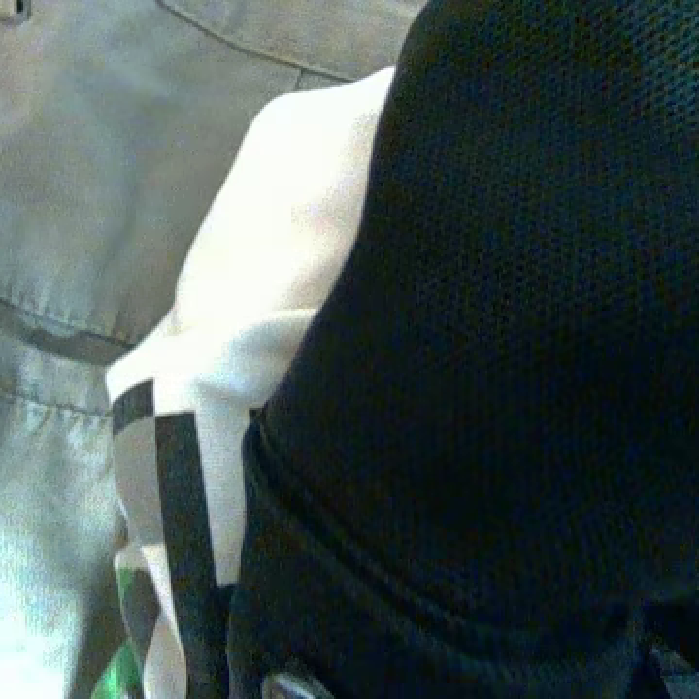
In the wrist view, the vertical jog that puts the tool tip in line with the dark fabric at (599,362) is five centimetres up.
Compared with the jaws, the dark fabric at (599,362) is off to the right.
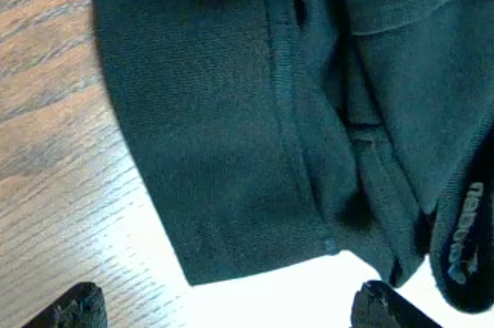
In the wrist view, the vertical jog that puts the tool tip in line with the dark fabric at (391,22) is three centimetres up.
Compared with the jaws, the dark fabric at (391,22) is off to the right.
